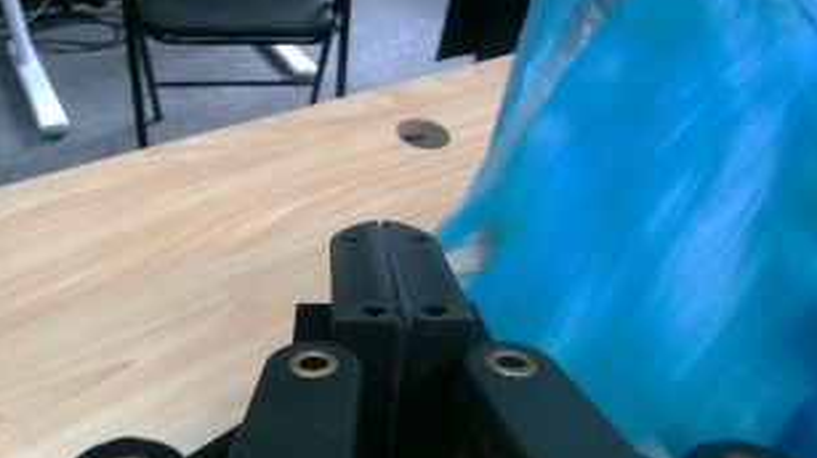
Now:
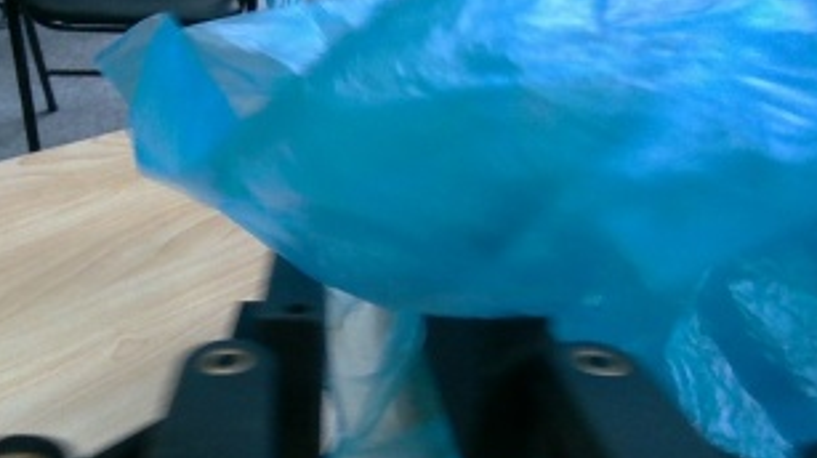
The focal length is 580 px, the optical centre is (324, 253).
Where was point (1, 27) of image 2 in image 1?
[115, 45]
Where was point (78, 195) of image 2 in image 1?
[197, 181]
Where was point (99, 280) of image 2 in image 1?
[216, 253]
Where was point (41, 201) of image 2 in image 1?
[166, 185]
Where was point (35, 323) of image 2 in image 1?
[164, 286]
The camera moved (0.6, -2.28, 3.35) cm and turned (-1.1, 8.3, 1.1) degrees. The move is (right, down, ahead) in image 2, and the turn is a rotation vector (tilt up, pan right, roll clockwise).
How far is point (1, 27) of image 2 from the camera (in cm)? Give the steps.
Same point in image 1: (115, 45)
Lens distortion: small
With the camera's turn undone = (115, 45) rotated by (1.1, -8.3, -1.1) degrees = (8, 23)
Disparity in x = 8 - 1 = 7 px, too small to triangulate
Depth ~ 167.8 cm
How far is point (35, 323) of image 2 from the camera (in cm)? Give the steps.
Same point in image 1: (164, 286)
Lens distortion: small
With the camera's turn undone = (164, 286) rotated by (1.1, -8.3, -1.1) degrees = (70, 280)
Disparity in y = 280 - 323 = -43 px
Pixels from centre = 280 - 253 = 27 px
Depth = (focal length * move down - pixels from centre * move ahead) / disparity = (580 * (-2.28) - 27 * 3.35) / (-43) = (-1322.4 - 90.45) / (-43) = -1412.85 / (-43) = 32.9 cm
